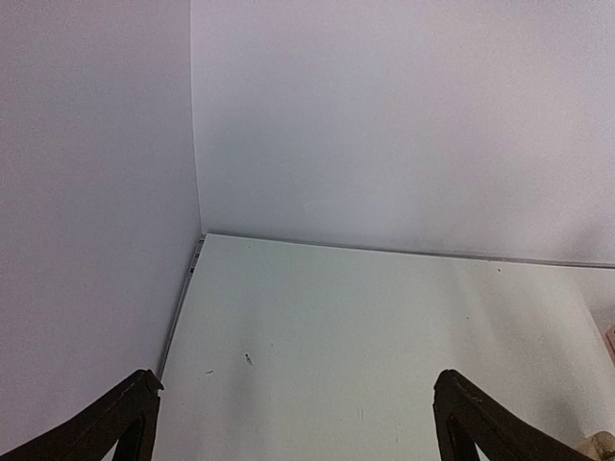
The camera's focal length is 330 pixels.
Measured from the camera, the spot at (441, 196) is eighteen inches away.
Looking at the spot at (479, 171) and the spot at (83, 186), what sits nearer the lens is the spot at (83, 186).
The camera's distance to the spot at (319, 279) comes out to seventeen inches.
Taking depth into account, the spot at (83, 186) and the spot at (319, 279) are thirteen inches apart.
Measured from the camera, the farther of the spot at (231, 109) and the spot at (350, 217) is the spot at (350, 217).
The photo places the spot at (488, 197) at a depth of eighteen inches.
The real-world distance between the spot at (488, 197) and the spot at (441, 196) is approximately three inches.
